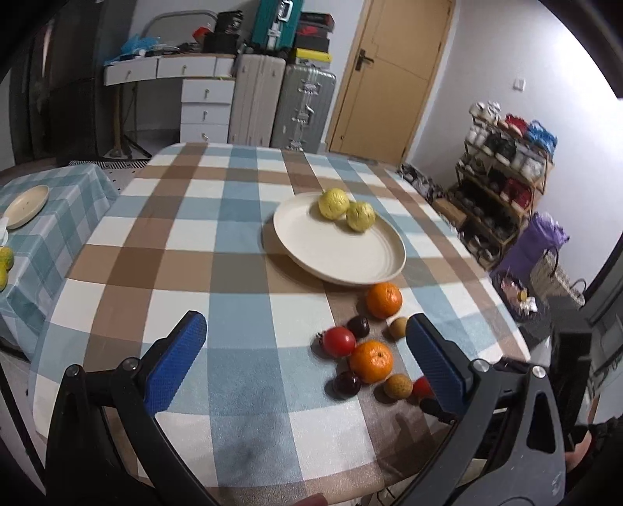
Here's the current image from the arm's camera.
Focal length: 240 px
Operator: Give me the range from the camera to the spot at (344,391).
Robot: 0.6 ft
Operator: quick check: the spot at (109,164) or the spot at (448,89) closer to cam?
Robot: the spot at (109,164)
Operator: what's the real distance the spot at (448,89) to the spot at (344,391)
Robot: 11.5 ft
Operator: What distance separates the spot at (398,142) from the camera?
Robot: 9.6 ft
